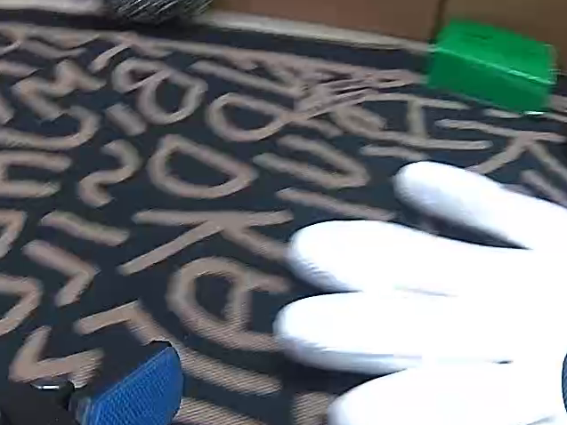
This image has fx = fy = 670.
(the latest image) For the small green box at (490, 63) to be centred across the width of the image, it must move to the left.
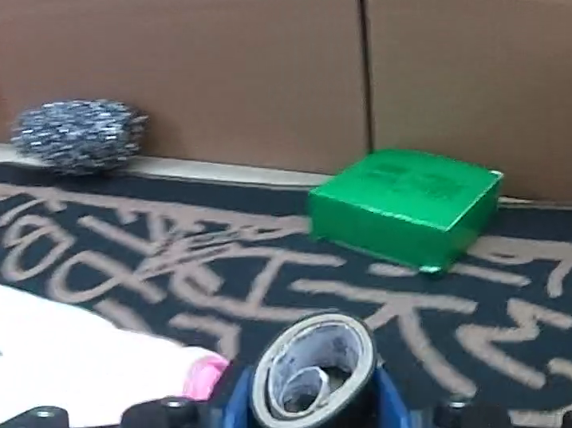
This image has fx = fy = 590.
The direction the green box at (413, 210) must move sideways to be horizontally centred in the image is left.
